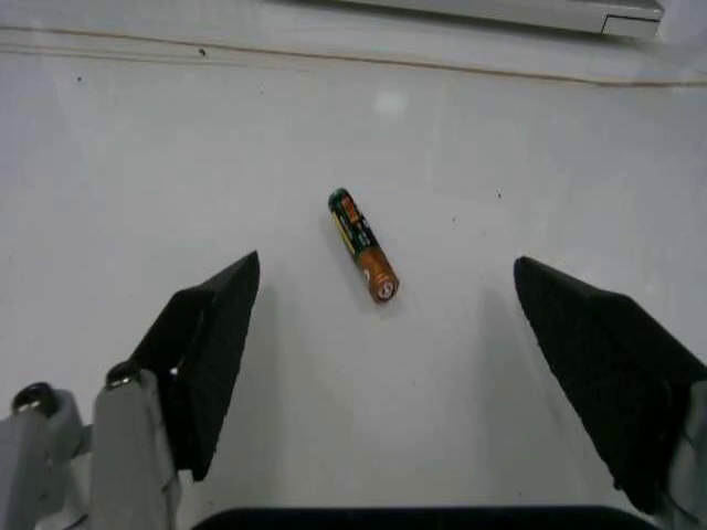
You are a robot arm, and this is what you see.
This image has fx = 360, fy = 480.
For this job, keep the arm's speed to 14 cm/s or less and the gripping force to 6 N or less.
<question>For my depth test, please say which of the small battery @ (362, 243) and pixel (428, 215) is the farther object.</question>
<answer>pixel (428, 215)</answer>
<question>Determine whether pixel (64, 234) is positioned farther from the camera than pixel (446, 317). Yes or no?</question>
<answer>yes</answer>
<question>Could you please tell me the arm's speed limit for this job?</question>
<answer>14 cm/s</answer>
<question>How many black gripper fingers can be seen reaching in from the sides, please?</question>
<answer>Two</answer>
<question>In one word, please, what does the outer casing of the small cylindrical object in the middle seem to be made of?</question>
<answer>Metal</answer>
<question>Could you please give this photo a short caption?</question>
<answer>A battery on a white surface</answer>
